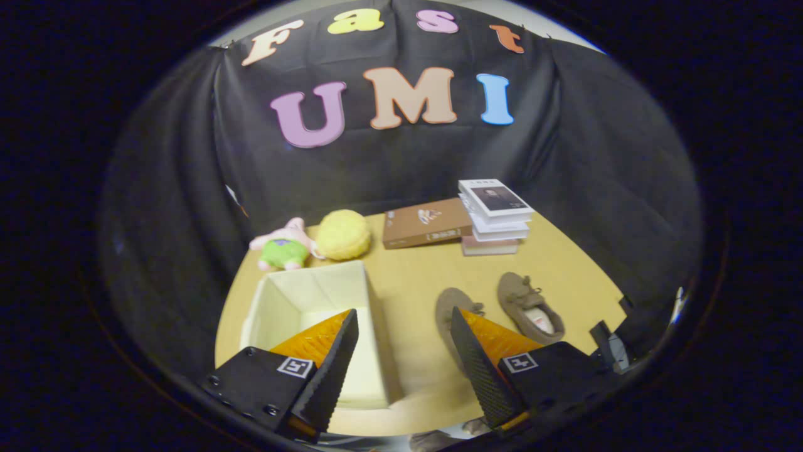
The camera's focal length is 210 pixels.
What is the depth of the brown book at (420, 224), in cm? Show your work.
Real size ≈ 25.2 cm
Edge pixels: (383, 232), (468, 215)
Size in pixels = √((468 − 383)² + (232 − 215)²) = 87 px
Distance = focal length × real size ÷ size in pixels = 210 × 25.2 ÷ 87 = 60.8 cm
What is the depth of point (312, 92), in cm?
53.7
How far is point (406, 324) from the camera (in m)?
0.374
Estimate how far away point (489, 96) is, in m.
0.656
